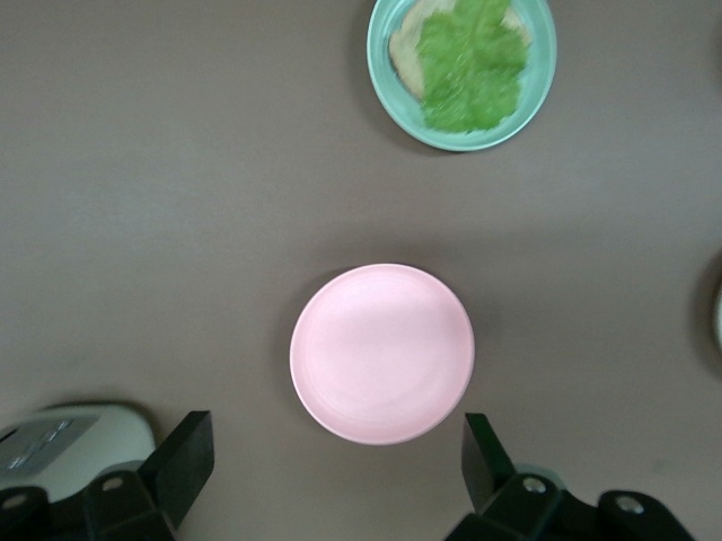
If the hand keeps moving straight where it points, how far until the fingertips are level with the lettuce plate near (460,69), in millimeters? 293
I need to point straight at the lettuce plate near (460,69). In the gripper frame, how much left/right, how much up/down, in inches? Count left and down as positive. -4.2, -9.6
